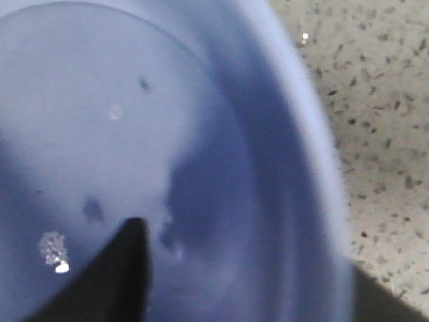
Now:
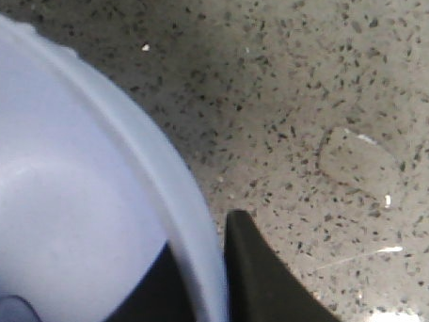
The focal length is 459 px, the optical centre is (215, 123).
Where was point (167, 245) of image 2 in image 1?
on the gripper
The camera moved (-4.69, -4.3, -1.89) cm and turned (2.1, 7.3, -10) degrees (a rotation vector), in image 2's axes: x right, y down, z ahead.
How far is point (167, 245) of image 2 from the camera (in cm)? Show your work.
Same point in image 1: it moves with the camera, so can't triangulate
Depth by eye ≈ 9.5 cm
